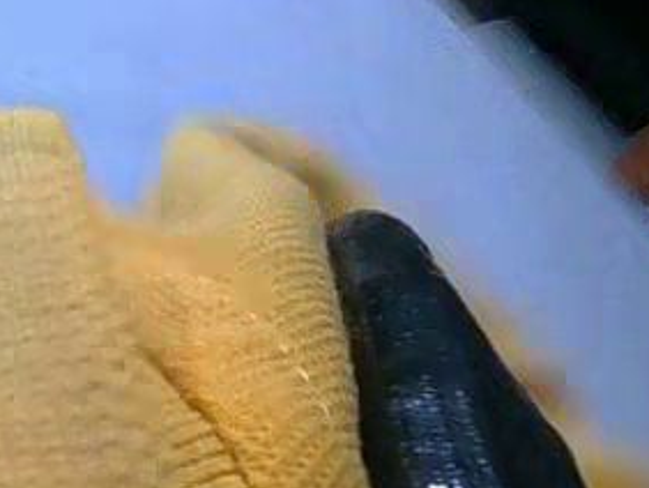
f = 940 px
If you stretched a string from pixel x=346, y=107 straight to pixel x=307, y=332, how long would it be? Roughly 35.0 centimetres
Depth reading at pixel x=346, y=107? Roughly 41.0 centimetres
What is the depth value of pixel x=136, y=298? Roughly 6.2 centimetres
So how far away from us is pixel x=307, y=332 in this picture? Roughly 6.6 centimetres
Quick one: depth of pixel x=521, y=436? Roughly 6.5 centimetres
Please determine how far apart pixel x=192, y=394 and pixel x=521, y=436 are. Roughly 2.3 centimetres
